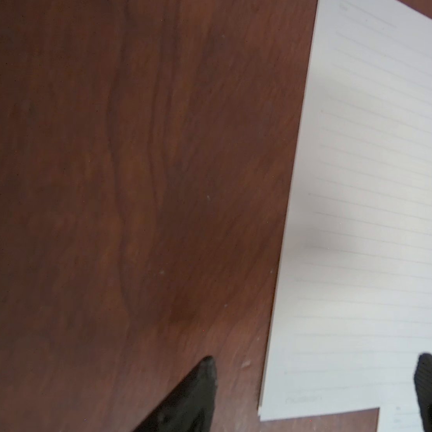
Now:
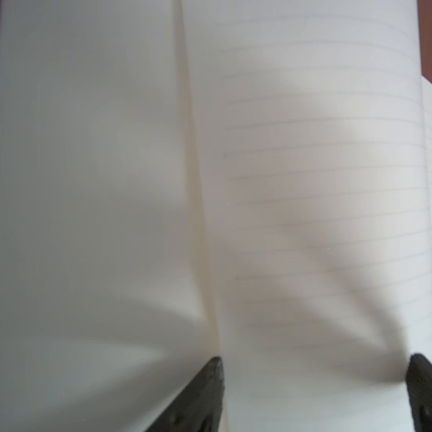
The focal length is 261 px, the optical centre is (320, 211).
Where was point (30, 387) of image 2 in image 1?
[294, 244]
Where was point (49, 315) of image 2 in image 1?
[306, 206]
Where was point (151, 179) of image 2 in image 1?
[357, 138]
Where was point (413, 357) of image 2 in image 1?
on the gripper
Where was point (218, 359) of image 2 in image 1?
on the gripper
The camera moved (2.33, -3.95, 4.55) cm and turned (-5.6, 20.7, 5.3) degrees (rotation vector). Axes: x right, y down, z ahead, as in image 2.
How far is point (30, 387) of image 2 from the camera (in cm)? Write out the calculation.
Match in image 1: (294, 244)
Lens distortion: small, but non-square pixels can throw off triangulation
Depth by eye ≈ 7.2 cm
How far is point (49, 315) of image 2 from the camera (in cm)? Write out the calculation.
Match in image 1: (306, 206)
Lens distortion: small, but non-square pixels can throw off triangulation
Depth by eye ≈ 7.5 cm
